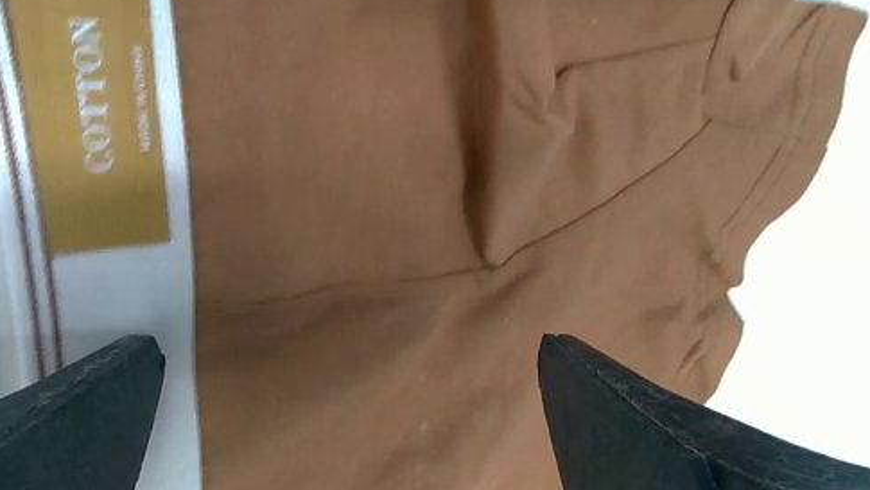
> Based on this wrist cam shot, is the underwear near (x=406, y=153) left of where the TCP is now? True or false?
false
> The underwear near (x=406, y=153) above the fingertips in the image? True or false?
true
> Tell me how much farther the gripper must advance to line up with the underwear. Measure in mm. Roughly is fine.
39
